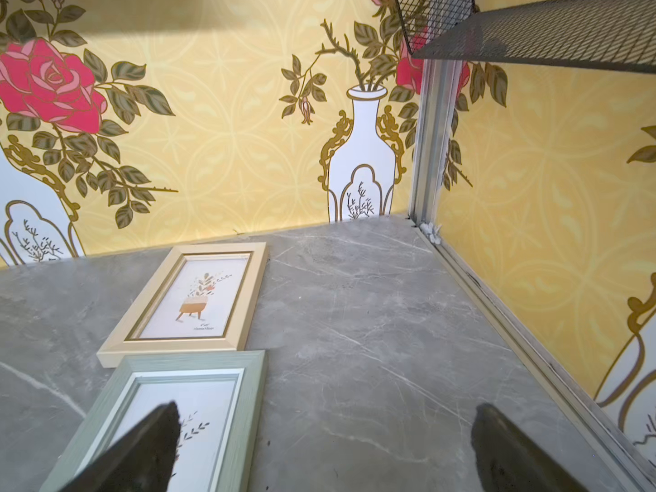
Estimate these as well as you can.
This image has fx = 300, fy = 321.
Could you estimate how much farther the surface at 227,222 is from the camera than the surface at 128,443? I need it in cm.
The surface at 227,222 sits 45.1 centimetres further back.

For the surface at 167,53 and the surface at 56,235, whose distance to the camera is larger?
The surface at 56,235 sits farther back.

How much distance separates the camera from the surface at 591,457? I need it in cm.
26.2 centimetres or so.

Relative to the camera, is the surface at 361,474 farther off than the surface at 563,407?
No.

